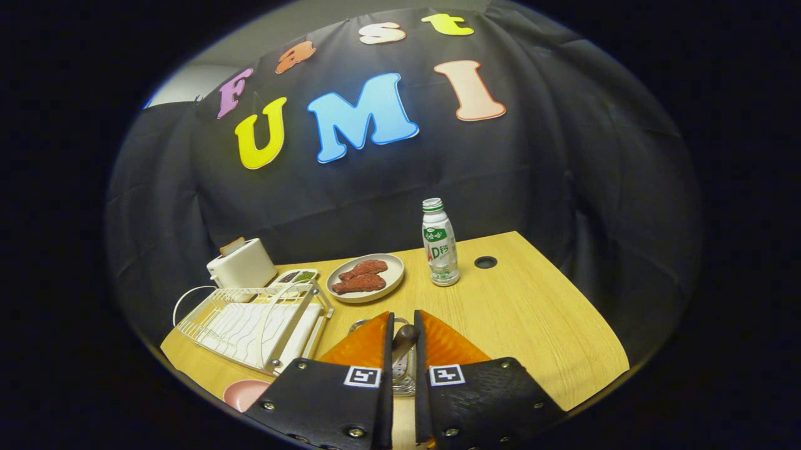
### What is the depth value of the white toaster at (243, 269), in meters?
0.462

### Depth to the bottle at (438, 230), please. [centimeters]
35.0

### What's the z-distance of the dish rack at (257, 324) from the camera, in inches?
13.1

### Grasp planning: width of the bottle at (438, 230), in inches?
2.2

